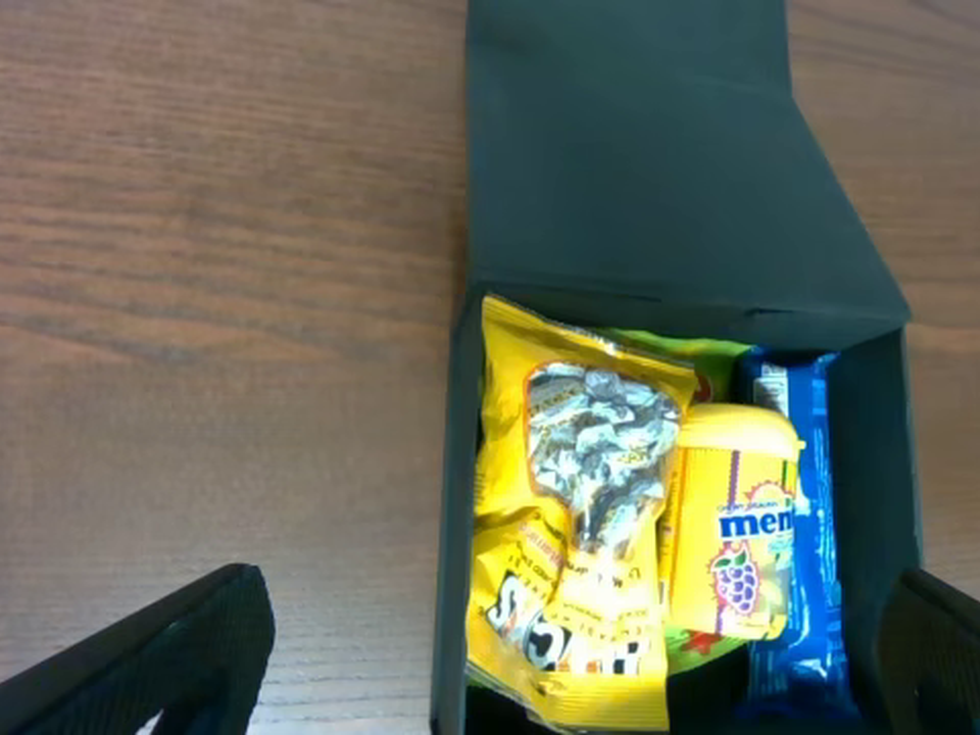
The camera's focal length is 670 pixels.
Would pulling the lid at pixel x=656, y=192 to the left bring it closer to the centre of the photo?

yes

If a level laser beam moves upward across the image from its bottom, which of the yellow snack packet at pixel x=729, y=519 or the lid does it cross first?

the yellow snack packet

